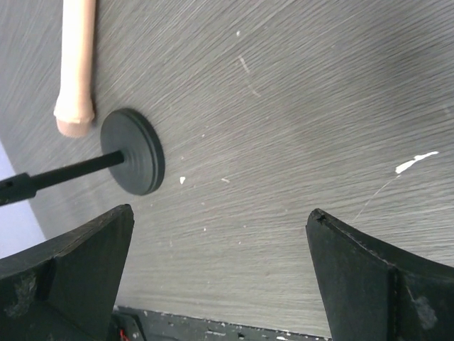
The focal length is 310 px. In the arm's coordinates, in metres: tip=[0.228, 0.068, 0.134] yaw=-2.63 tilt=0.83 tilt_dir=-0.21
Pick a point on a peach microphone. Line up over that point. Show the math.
Peach microphone: at (74, 114)
Where the gripper would land: (320, 153)
Error right in the picture ≈ -0.312 m
Error up in the picture ≈ 0.002 m
Picture right, in the arm's axes = (cos(yaw), sin(yaw)) = (cos(-2.63), sin(-2.63)) = (-0.872, -0.490)
Picture up, in the arm's axes = (-sin(yaw), cos(yaw)) = (0.490, -0.872)
Move = error right * picture right + error up * picture up = -0.312 * (-0.872, -0.490) + 0.002 * (0.490, -0.872) = (0.273, 0.151) m
New position = tip + move = (0.228, 0.068) + (0.273, 0.151) = (0.501, 0.219) m
Length of the move = sqrt(0.273^2 + 0.151^2) = 0.312 m
Lined up before moving (within 0.02 m)? 0.312 >= 0.02, so no
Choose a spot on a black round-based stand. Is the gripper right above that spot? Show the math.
Black round-based stand: at (129, 136)
Where the gripper would land: (320, 153)
Error right in the picture ≈ -0.223 m
Error up in the picture ≈ -0.017 m, ignoring height (the point only appears above the landing spot because of the viewpoint)
Picture right, in the arm's axes = (cos(yaw), sin(yaw)) = (cos(-2.63), sin(-2.63)) = (-0.872, -0.490)
Picture up, in the arm's axes = (-sin(yaw), cos(yaw)) = (0.490, -0.872)
Move = error right * picture right + error up * picture up = -0.223 * (-0.872, -0.490) + (-0.017) * (0.490, -0.872) = (0.186, 0.124) m
New position = tip + move = (0.228, 0.068) + (0.186, 0.124) = (0.414, 0.192) m
Length of the move = sqrt(0.186^2 + 0.124^2) = 0.224 m
Lined up (within 0.02 m)? 0.224 >= 0.02, so no
